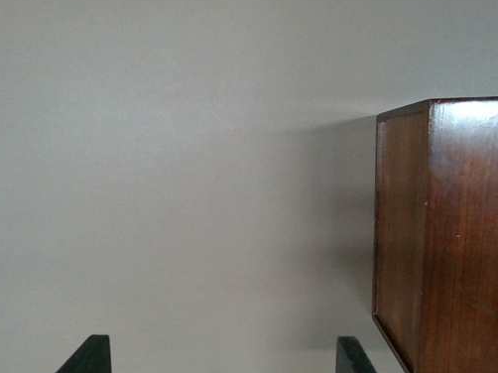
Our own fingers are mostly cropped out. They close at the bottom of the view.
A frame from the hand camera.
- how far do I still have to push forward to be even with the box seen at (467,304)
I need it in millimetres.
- 272 millimetres.
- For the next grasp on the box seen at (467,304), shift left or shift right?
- Right.
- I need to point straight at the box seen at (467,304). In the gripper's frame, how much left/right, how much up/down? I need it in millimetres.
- Right by 264 millimetres, then down by 69 millimetres.
